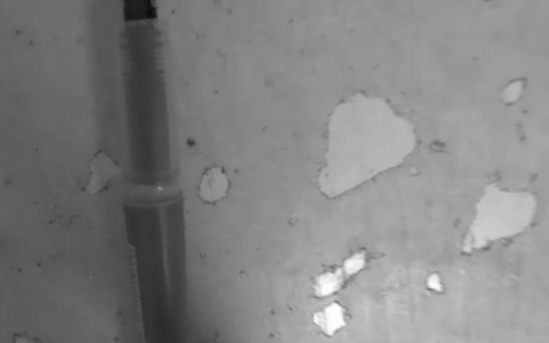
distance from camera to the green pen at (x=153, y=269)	3.8 inches
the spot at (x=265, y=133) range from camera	4.0 inches
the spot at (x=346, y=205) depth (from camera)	4.2 inches
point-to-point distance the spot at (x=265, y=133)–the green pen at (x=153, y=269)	1.4 inches
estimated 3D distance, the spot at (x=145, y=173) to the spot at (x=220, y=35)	1.1 inches
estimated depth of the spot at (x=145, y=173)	3.6 inches
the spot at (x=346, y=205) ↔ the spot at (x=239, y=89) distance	1.3 inches
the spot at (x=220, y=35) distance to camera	3.7 inches
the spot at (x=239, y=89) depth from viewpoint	3.8 inches
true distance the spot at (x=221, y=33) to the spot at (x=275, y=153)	1.0 inches
